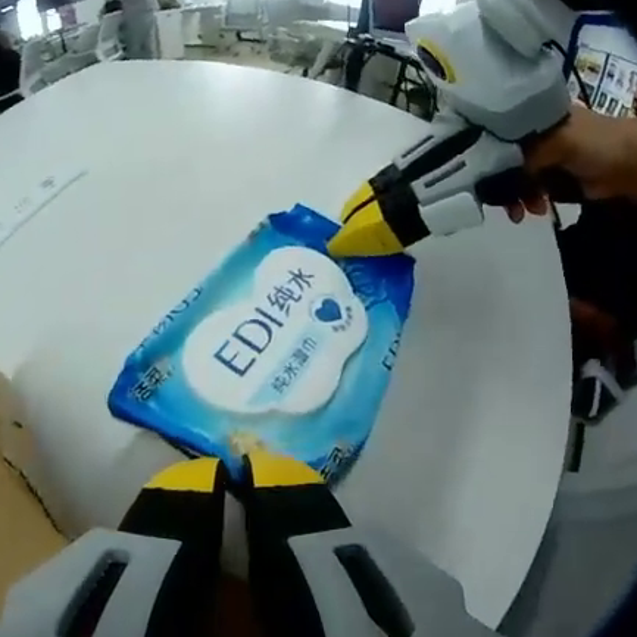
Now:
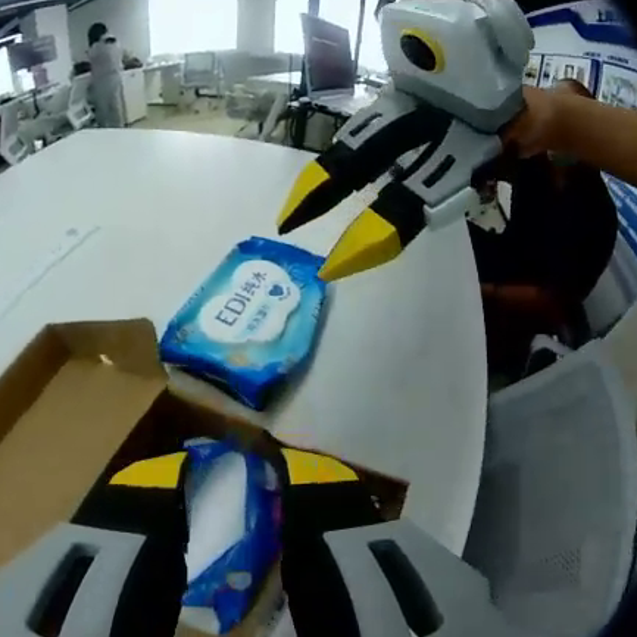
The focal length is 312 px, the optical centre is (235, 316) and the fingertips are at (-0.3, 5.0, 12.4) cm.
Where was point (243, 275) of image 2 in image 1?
[273, 274]
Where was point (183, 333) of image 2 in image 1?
[153, 376]
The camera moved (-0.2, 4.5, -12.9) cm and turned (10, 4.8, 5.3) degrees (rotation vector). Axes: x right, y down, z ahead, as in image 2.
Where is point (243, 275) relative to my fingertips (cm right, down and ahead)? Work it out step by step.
In image 1: (273, 274)
Lens distortion: small
With the camera's turn undone = (273, 274) rotated by (-10, -4.8, -5.3) degrees = (245, 327)
Parallax in y = 327 − 275 = 52 px
Pixels from centre = 327 − 316 = 11 px
Depth = (focal length × move down − pixels from centre × move ahead) / parallax = (312 × 4.5 − 11 × (-12.9)) / 52 = (1404 − (-141.9)) / 52 = 1545.9 / 52 = 29.7 cm
Right of the camera = (x − centre x) × depth / focal length = (243 − 235) × 29.7 / 312 = 0.8 cm
Down from the camera = (y − centre y) × depth / focal length = (275 − 316) × 29.7 / 312 = -3.9 cm
From the fingertips = (right, down, depth) − fingertips = (0.8, -3.9, 29.7) − (-0.3, 5.0, 12.4) = (1.1, -8.9, 17.3) cm
Between the fingers? no
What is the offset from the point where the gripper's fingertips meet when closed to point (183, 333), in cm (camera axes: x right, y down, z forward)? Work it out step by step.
In image 1: (153, 376)
Lens distortion: small
With the camera's turn undone = (153, 376) rotated by (-10, -4.8, -5.3) degrees = (128, 447)
Parallax in y = 447 − 333 = 114 px
Pixels from centre = 447 − 316 = 131 px
Depth = (focal length × move down − pixels from centre × move ahead) / parallax = (312 × 4.5 − 131 × (-12.9)) / 114 = (1404 − (-1689.9)) / 114 = 3093.9 / 114 = 27.1 cm
Right of the camera = (x − centre x) × depth / focal length = (183 − 235) × 27.1 / 312 = -4.5 cm
Down from the camera = (y − centre y) × depth / focal length = (333 − 316) × 27.1 / 312 = 1.5 cm
From the fingertips = (right, down, depth) − fingertips = (-4.5, 1.5, 27.1) − (-0.3, 5.0, 12.4) = (-4.2, -3.5, 14.7) cm
Between the fingers? no
